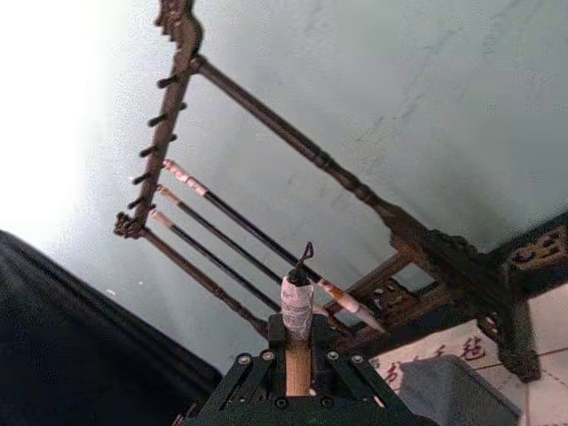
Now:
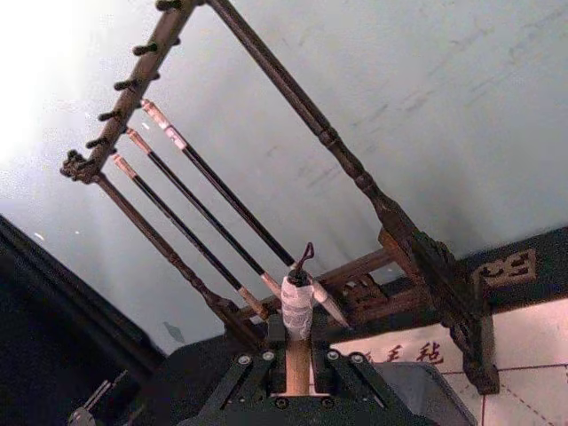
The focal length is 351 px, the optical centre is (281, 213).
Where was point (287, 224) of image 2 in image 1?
[319, 243]
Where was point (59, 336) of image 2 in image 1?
[140, 382]
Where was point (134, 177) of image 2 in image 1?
[171, 226]
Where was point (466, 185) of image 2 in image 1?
[479, 175]
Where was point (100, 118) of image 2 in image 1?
[134, 182]
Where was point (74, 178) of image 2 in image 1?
[125, 236]
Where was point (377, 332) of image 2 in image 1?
[421, 335]
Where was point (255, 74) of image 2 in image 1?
hidden
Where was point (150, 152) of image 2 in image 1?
[180, 202]
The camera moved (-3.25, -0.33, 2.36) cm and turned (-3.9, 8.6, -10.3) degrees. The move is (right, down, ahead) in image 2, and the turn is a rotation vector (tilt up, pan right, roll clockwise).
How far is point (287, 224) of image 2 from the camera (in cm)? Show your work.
Match in image 1: (319, 243)
Lens distortion: small
Without the rotation = (319, 243) rotated by (3.9, -8.6, 10.3) degrees = (263, 221)
Parallax in x = 263 − 287 = -24 px
Pixels from centre = 263 − 281 = -18 px
Depth = (focal length × move right − pixels from centre × move ahead) ÷ parallax = (351 × (-3.25) − (-18) × 2.36) ÷ (-24) = (-1140.75 − (-42.48)) ÷ (-24) = -1098.27 ÷ (-24) = 45.8 cm
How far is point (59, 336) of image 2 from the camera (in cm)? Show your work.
Match in image 1: (140, 382)
Lens distortion: small
Without the rotation = (140, 382) rotated by (3.9, -8.6, 10.3) degrees = (51, 332)
Parallax in x = 51 − 59 = -8 px, too small to triangulate
Depth by eye ≈ 86.7 cm
